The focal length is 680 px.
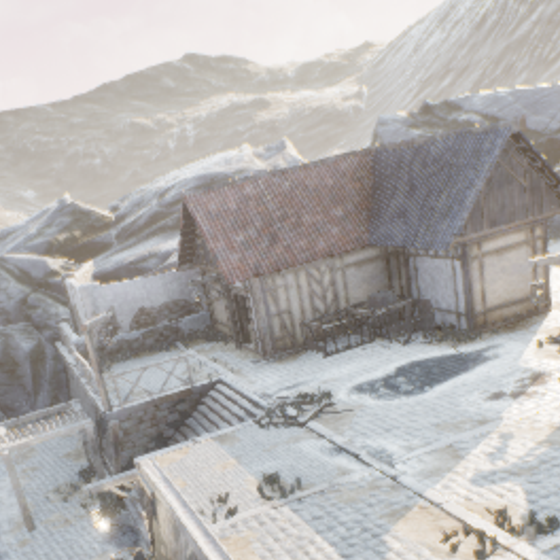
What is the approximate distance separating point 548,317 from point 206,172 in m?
25.9

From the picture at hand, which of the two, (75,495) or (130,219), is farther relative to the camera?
(130,219)

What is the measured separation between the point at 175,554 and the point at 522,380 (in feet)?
32.3

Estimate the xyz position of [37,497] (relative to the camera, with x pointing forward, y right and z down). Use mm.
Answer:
(23262, -9021, 8017)

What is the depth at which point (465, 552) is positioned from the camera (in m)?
11.1

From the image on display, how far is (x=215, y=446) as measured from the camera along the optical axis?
17170 millimetres

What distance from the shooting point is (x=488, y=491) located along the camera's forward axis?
12929 millimetres

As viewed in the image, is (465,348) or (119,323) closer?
(465,348)

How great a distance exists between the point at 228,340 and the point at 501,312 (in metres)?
10.0

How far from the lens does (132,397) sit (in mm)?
22379

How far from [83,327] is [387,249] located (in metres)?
11.3

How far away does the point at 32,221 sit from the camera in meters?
44.5

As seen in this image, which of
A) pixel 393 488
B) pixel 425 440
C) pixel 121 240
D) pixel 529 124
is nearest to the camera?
pixel 393 488

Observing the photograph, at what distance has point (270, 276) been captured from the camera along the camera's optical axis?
2387 centimetres

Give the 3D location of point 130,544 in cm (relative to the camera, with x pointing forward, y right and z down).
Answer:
(1900, -450, 793)

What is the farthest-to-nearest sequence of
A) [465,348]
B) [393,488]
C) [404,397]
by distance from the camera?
[465,348] → [404,397] → [393,488]

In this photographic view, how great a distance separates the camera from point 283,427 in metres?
17.7

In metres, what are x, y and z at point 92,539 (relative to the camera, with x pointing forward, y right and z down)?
(19.57, -5.86, 8.08)

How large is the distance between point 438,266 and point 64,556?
1506 cm

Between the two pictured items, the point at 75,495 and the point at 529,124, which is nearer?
the point at 75,495

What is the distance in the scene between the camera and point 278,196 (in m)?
26.0

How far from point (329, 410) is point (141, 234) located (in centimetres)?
2646

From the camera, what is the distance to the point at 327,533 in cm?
1223
